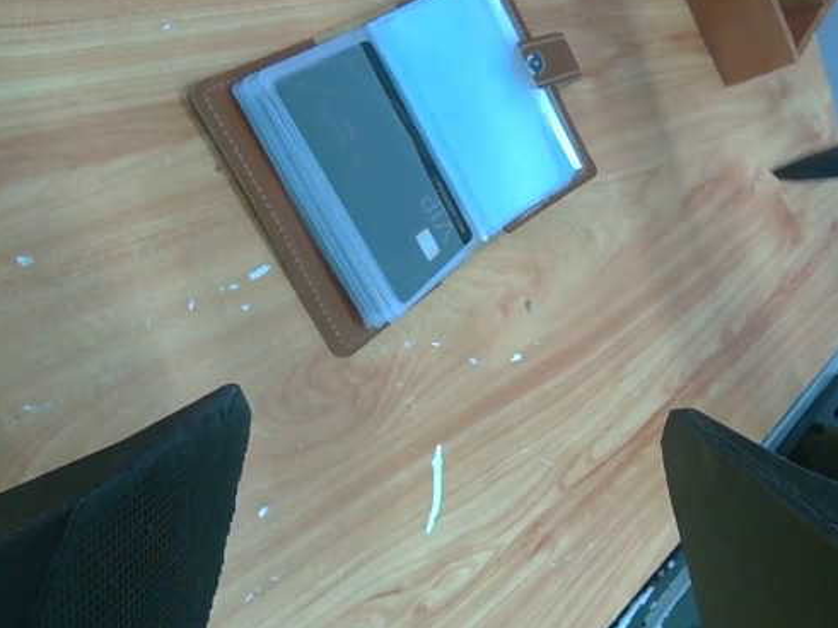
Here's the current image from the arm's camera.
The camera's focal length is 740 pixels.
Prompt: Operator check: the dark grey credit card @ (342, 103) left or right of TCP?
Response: Left

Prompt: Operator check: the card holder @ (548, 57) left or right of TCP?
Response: Right

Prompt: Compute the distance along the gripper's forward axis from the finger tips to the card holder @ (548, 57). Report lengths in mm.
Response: 211 millimetres

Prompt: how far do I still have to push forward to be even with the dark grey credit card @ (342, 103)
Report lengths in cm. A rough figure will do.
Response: 14 centimetres

